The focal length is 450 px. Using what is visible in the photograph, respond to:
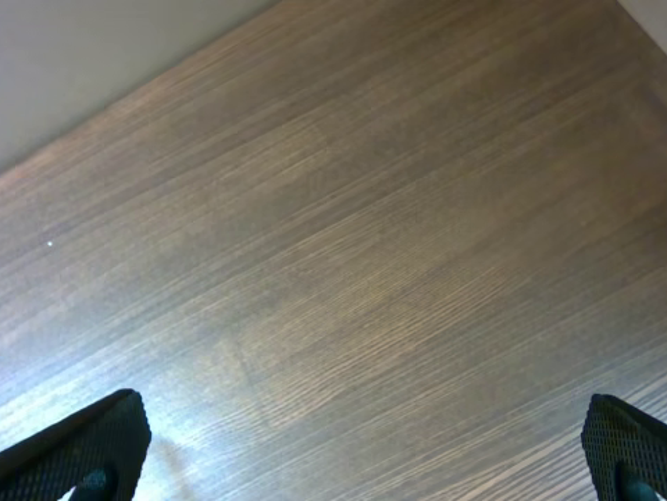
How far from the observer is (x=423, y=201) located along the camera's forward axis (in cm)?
41.6

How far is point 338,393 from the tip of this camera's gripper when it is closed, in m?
0.315

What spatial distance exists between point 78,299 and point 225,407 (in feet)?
0.621

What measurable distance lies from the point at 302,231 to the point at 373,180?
3.29 inches

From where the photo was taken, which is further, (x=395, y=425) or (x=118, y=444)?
(x=395, y=425)

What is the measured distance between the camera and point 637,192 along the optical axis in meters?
0.377

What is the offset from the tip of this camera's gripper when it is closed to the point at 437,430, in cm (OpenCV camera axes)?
(8.0, 11.7, 27.9)

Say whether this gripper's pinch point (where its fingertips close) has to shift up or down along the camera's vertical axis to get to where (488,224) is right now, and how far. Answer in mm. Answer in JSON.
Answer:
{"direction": "up", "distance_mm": 58}

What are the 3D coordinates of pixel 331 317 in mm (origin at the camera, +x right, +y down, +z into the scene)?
(-1, 61, 412)

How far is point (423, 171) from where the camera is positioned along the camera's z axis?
0.421m

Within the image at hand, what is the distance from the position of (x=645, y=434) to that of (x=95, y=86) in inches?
21.49

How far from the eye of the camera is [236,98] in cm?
47.8

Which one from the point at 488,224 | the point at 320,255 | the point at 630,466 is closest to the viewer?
the point at 630,466

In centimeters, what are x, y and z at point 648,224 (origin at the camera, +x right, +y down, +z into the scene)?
(27.4, -2.2, 37.0)

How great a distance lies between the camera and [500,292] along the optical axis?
384 millimetres

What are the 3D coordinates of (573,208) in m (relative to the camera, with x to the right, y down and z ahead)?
(0.214, -0.038, 0.386)

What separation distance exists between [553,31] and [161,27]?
0.388m

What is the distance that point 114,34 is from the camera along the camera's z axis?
44.2 centimetres

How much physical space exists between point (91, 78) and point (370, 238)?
0.328 meters

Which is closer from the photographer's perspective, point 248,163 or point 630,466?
point 630,466

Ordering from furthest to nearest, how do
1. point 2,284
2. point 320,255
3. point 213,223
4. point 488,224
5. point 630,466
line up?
point 2,284 > point 213,223 > point 320,255 > point 488,224 > point 630,466

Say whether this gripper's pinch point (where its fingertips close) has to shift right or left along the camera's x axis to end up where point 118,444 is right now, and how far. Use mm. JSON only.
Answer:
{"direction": "left", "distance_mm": 47}

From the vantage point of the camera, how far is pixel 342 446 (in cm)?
38.7

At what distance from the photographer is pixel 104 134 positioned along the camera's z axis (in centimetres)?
50.0

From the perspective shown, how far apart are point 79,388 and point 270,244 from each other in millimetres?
229

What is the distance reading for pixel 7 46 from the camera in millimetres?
405

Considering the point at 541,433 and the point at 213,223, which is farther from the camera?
the point at 213,223
